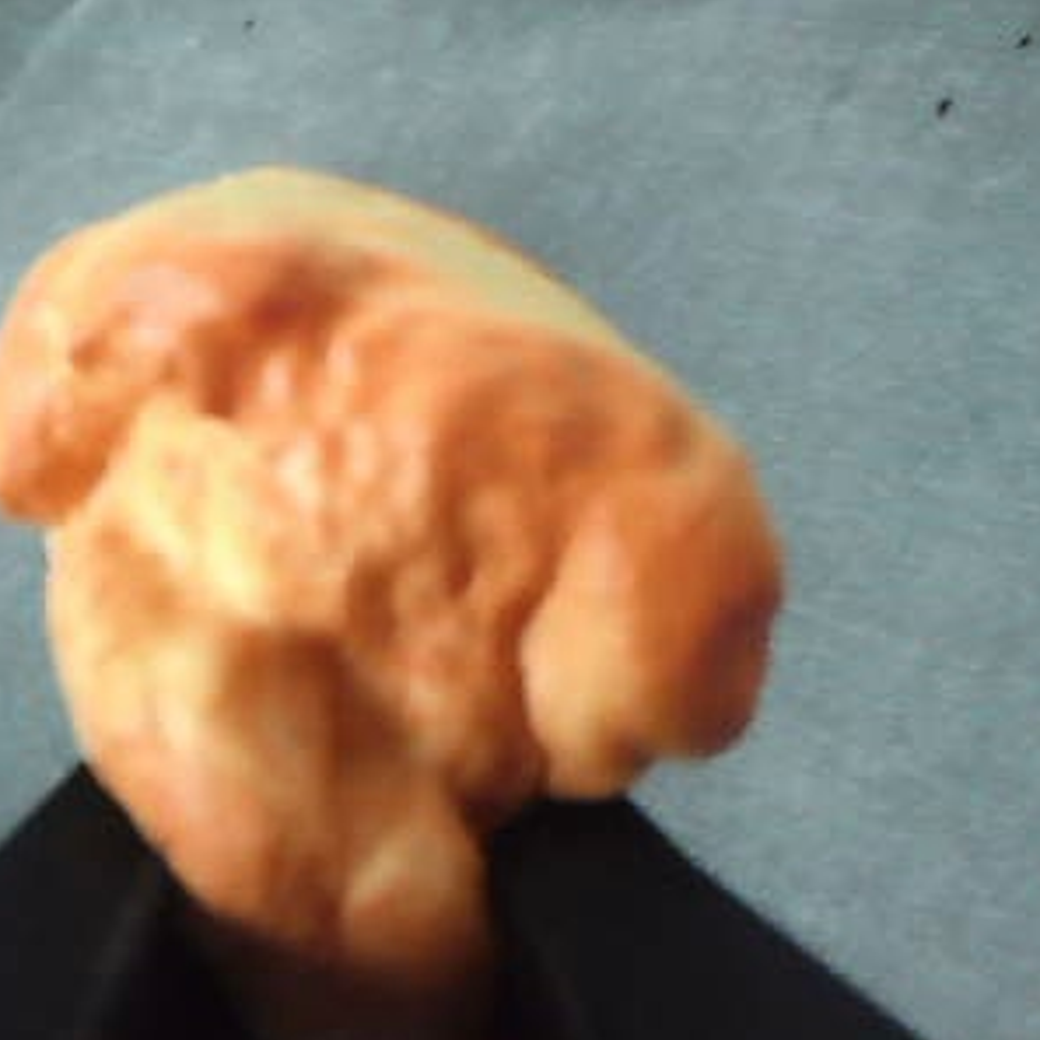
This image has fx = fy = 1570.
Would the orange-golden bread turn out narrow enough for fingers spreading to 1 in? Answer yes or no.
No
If we moved the orange-golden bread instead of the camera, which way sideways would it need to go to be horizontally centred in the photo?
Right
